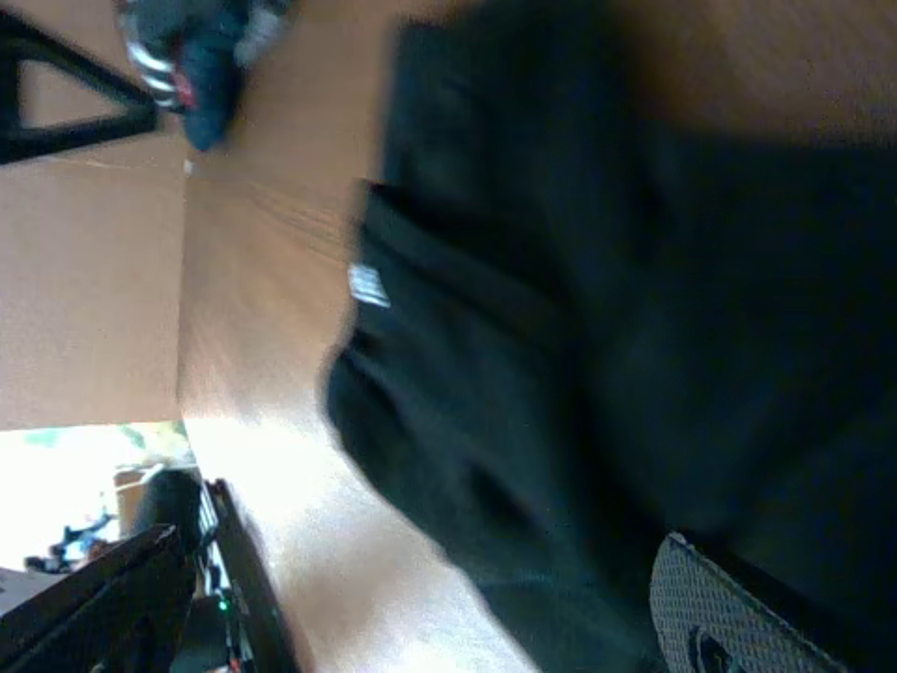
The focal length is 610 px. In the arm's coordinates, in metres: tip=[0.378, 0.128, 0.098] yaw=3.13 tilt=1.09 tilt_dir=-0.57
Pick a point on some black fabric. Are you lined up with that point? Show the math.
Black fabric: pixel (690, 344)
Going straight down, the gripper lands at: (743, 496)
Gap right in the picture: about -0.009 m
Gap up in the picture: about 0.036 m
Picture right, in the arm's axes = (cos(yaw), sin(yaw)) = (cos(3.13), sin(3.13)) = (-1.000, 0.012)
Picture up, in the arm's axes = (-sin(yaw), cos(yaw)) = (-0.012, -1.000)
Move = gap right * picture right + gap up * picture up = -0.009 * (-1.000, 0.012) + 0.036 * (-0.012, -1.000) = (0.009, -0.036) m
Goal = tip + move = (0.378, 0.128) + (0.009, -0.036) = (0.387, 0.092) m
Distance to move = sqrt(0.009^2 + (-0.036)^2) = 0.037 m
Lined up (within 0.02 m)? 0.037 >= 0.02, so no
